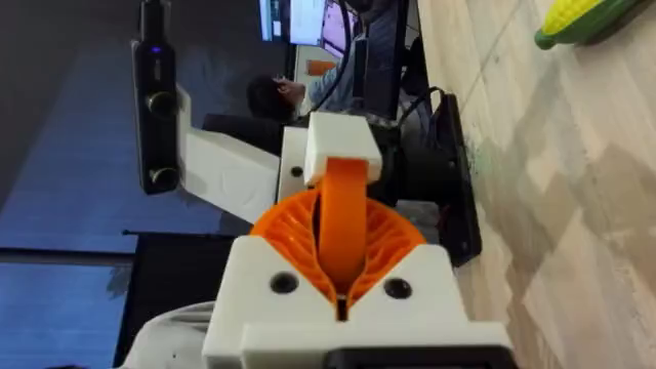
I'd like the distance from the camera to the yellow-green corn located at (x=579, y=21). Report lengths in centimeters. About 21.5 centimeters.
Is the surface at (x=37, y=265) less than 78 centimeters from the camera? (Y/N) N.
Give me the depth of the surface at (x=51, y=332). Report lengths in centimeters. About 189.1 centimeters.
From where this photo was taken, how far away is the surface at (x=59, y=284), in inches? About 75.1 inches.
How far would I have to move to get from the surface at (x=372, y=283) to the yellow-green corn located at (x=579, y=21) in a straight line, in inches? About 7.7 inches.
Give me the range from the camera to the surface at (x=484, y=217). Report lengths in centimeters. About 36.0 centimeters.
